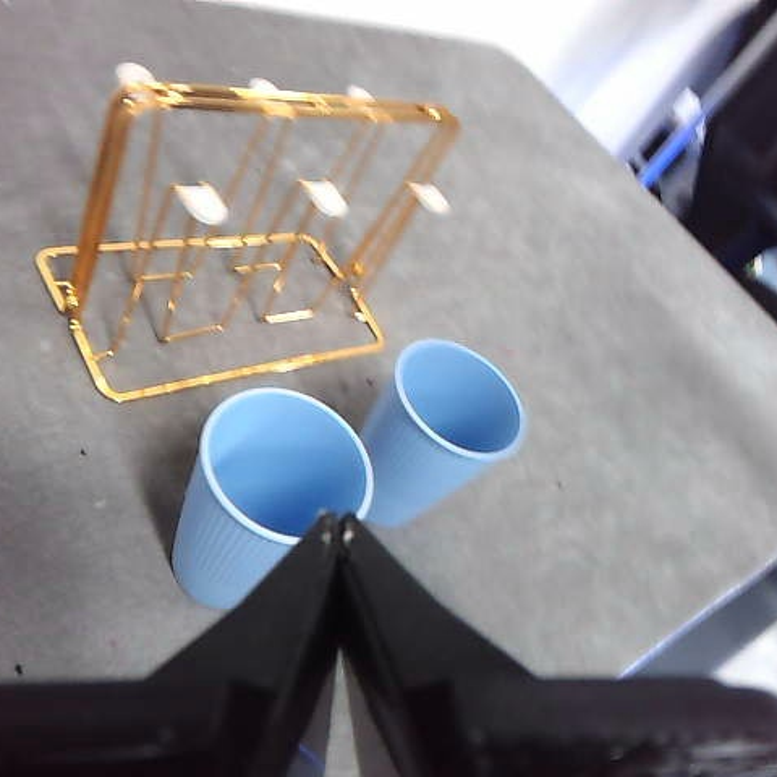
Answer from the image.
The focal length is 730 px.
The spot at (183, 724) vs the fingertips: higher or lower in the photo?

The spot at (183, 724) is lower in the photo.

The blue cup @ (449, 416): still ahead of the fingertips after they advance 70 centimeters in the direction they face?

no

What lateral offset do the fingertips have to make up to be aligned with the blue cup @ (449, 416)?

7.1 centimeters to the right to line up with the blue cup @ (449, 416).

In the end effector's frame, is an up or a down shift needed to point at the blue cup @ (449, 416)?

In the gripper's frame, the vertical direction toward the blue cup @ (449, 416) is down.

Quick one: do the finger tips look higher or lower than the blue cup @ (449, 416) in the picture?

In the picture, the finger tips appear lower than the blue cup @ (449, 416).

